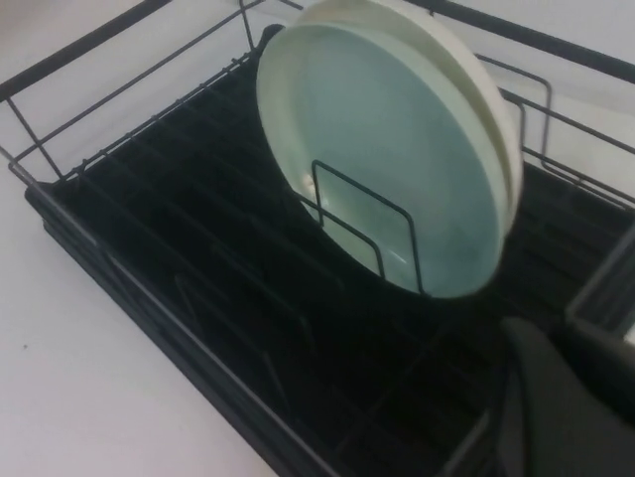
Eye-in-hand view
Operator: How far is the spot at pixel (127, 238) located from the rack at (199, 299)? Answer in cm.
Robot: 9.5
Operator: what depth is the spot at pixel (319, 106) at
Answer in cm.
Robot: 38.4
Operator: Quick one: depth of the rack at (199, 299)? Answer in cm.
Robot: 43.2
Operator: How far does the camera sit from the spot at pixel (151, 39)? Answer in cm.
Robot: 71.6
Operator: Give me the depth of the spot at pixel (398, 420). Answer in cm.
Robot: 35.8
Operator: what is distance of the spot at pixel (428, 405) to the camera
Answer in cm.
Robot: 36.1
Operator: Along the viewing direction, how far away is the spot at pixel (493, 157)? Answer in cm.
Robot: 30.7
